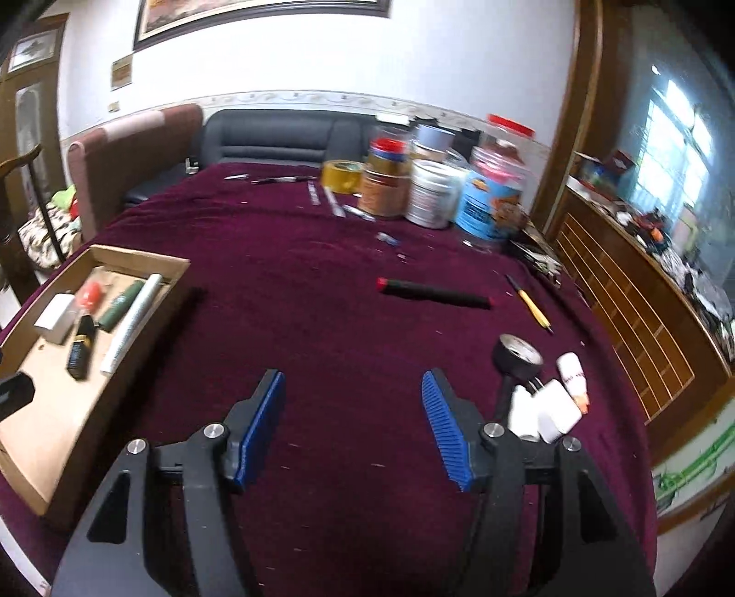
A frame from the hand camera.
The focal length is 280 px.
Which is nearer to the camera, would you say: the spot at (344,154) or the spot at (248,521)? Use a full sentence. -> For the spot at (344,154) versus the spot at (248,521), closer to the camera is the spot at (248,521).
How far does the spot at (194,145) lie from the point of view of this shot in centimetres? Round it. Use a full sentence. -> From where the picture was taken, the spot at (194,145) is about 137 cm away.
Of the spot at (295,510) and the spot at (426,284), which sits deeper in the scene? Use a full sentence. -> Comparing the spot at (426,284) and the spot at (295,510), the more distant object is the spot at (426,284).
